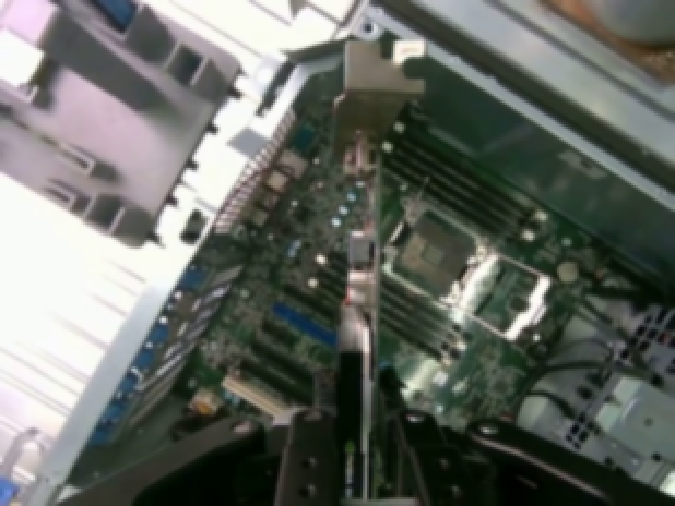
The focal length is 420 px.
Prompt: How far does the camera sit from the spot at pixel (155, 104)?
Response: 15.3 inches

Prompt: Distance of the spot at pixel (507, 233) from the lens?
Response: 14.8 inches

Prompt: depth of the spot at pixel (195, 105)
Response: 15.3 inches

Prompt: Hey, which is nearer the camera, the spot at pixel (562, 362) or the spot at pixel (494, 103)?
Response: The spot at pixel (494, 103)

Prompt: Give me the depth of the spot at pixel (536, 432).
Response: 15.9 inches

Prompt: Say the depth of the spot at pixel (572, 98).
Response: 15.3 inches

